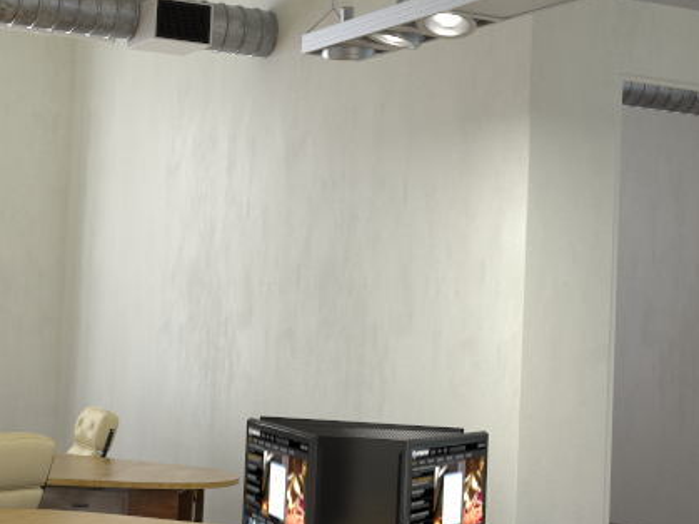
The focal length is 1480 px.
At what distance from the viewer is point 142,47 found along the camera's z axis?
9.48 m

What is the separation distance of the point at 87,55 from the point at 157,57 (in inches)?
66.7

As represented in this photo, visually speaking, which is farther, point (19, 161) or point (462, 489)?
point (19, 161)

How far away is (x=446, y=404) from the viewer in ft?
25.9

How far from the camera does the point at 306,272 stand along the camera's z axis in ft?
30.6

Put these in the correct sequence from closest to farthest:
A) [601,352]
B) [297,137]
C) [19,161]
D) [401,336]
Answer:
[601,352]
[401,336]
[297,137]
[19,161]

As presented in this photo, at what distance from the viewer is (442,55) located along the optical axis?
813 centimetres

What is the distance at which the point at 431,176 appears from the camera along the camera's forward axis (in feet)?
26.8

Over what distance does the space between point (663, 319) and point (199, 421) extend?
480cm

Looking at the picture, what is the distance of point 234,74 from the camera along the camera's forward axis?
10431 millimetres

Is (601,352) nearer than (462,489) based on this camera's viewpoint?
No

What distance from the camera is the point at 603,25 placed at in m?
7.66

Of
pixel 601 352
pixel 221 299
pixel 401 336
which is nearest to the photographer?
pixel 601 352

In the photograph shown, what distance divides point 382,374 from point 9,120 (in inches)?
236

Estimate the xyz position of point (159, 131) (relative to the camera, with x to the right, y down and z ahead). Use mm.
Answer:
(-1506, -1034, 11576)

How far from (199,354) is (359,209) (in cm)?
239

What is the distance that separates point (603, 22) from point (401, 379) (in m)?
2.21

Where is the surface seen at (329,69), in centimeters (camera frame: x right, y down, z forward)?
(-13, -120, 923)

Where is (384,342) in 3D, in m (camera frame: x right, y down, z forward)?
(0.19, 0.46, 8.47)

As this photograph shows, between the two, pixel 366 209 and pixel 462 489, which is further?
pixel 366 209

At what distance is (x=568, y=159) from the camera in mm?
7531

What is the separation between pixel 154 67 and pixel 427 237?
4.35 meters

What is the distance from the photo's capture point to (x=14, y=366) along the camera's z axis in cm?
1312
